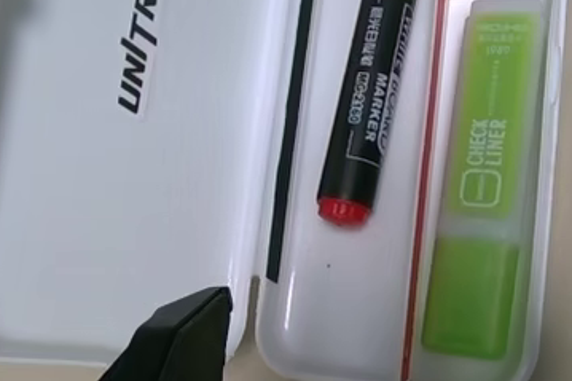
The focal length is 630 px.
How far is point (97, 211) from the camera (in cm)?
17.1
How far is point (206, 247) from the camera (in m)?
0.19
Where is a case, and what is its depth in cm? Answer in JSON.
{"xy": [91, 208], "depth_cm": 17.0}
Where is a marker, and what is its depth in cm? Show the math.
Pixel: (364, 123)
Edges: (350, 53), (402, 64)
Size in the image = √((402 - 350)² + (64 - 53)²) = 53 px
True size ≈ 1.7 cm
Depth = focal length × true size / size in the image = 630 × 1.7 / 53 = 20.2 cm
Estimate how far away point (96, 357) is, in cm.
16.8
